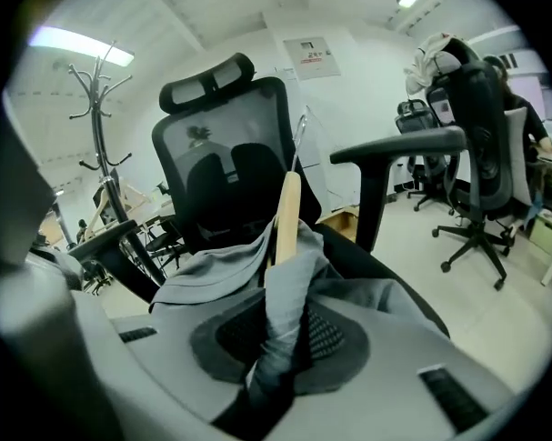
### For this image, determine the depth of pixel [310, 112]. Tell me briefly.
From where the picture was taken, pixel [310, 112] is about 113.2 cm away.

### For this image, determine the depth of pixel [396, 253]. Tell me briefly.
From where the picture was taken, pixel [396, 253] is about 78.1 cm away.

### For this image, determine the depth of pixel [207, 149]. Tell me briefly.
From where the picture was taken, pixel [207, 149] is about 39.7 cm away.

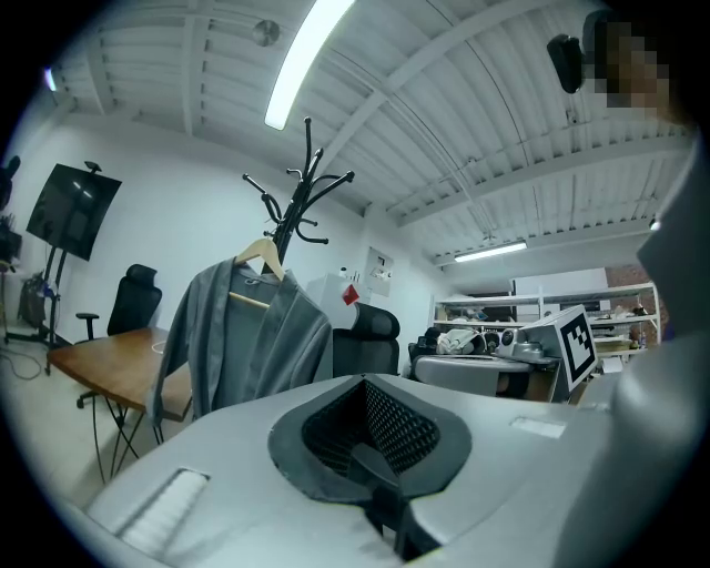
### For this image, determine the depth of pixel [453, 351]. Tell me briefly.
From where the picture was taken, pixel [453, 351] is about 120.1 cm away.

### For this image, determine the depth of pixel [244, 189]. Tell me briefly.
From where the picture was taken, pixel [244, 189] is about 145.5 cm away.

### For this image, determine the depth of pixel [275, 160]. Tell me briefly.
From where the picture was taken, pixel [275, 160] is about 165.9 cm away.

